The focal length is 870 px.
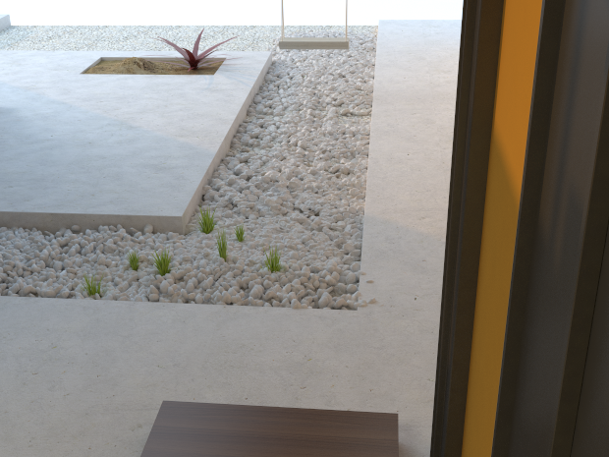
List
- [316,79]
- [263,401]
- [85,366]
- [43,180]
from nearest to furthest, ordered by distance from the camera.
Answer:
[263,401] < [85,366] < [43,180] < [316,79]

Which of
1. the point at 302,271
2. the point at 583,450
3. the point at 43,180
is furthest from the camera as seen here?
the point at 43,180

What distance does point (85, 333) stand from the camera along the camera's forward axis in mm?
3136

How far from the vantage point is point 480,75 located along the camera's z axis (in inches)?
58.9

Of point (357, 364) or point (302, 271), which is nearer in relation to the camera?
point (357, 364)

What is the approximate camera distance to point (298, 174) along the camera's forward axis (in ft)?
15.4

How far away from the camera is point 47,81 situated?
20.6 feet

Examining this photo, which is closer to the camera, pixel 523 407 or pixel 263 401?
pixel 523 407

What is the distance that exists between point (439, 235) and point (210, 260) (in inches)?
40.5

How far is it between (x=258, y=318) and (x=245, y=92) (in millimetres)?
2963

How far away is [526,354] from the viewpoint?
3.98 ft

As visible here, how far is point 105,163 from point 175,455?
102 inches

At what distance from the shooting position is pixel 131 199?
4.18m

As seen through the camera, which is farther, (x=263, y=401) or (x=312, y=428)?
(x=263, y=401)

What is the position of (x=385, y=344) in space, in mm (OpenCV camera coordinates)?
(286, 410, 3062)

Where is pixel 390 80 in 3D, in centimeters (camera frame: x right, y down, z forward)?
(62, -107, 639)

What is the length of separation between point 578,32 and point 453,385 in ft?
3.09

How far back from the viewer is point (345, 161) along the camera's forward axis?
4891 millimetres

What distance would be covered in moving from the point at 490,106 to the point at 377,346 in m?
1.66

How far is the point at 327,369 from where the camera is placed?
2.92 m

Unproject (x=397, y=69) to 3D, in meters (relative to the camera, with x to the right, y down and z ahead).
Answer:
(0.70, -1.20, 6.68)

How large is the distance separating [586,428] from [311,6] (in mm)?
12753

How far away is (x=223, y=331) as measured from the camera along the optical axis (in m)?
3.15
